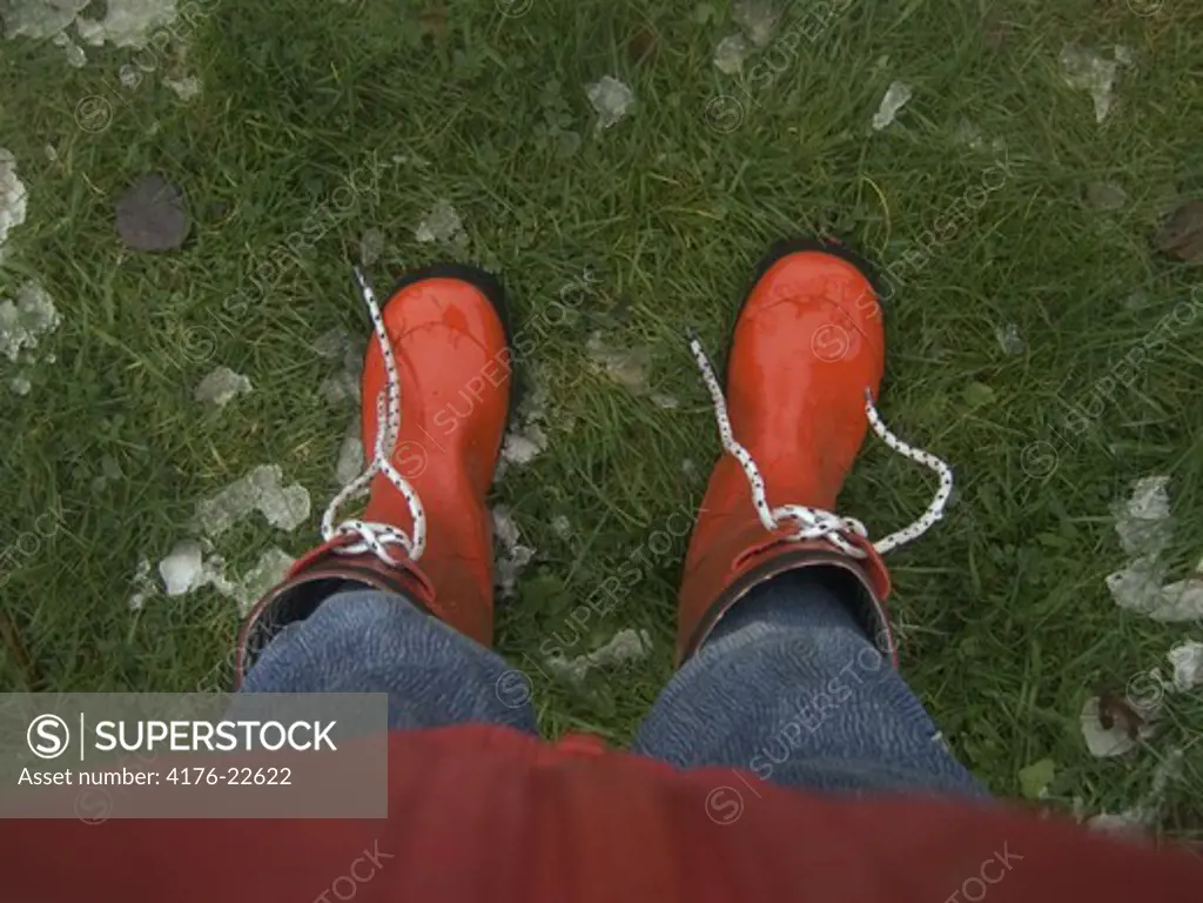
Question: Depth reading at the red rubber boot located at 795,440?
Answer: 104.9 cm.

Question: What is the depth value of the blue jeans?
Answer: 85.1 cm.

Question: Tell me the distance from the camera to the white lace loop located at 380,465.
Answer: 101.1 cm.

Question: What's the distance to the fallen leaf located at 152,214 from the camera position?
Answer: 104.9 cm.

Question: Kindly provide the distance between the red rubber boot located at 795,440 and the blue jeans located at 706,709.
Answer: 25.4 cm.

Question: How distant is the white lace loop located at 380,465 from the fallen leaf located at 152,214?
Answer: 22.4 cm.

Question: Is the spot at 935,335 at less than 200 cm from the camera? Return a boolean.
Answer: True

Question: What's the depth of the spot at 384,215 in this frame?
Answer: 105.1 cm.

